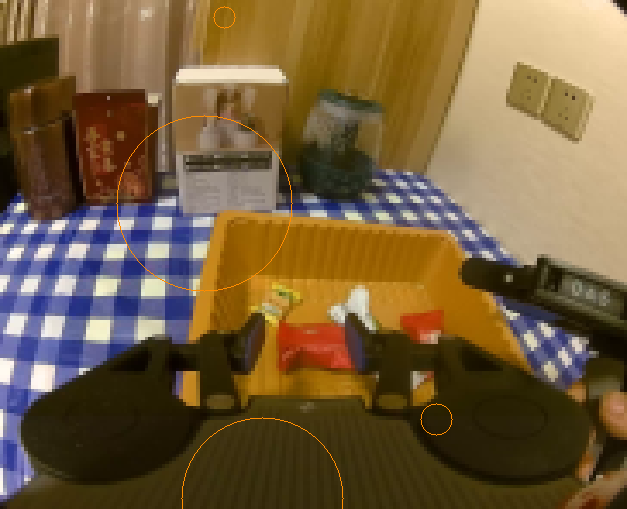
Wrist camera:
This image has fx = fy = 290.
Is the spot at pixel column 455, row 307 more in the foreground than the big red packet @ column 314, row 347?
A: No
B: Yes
A

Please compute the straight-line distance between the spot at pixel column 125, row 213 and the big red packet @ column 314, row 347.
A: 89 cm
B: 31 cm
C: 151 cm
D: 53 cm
B

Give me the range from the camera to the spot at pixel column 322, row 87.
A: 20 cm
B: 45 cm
B

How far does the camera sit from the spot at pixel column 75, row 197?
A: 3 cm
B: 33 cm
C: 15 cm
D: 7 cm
B

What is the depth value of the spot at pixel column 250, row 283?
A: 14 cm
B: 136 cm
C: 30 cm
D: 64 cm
C

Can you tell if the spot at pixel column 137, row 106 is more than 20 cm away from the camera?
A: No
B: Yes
B

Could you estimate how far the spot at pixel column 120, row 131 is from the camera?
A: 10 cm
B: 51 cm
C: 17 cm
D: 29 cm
D

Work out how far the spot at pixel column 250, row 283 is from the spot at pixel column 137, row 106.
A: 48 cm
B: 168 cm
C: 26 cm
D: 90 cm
C

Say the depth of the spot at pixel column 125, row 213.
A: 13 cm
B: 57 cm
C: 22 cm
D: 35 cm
D

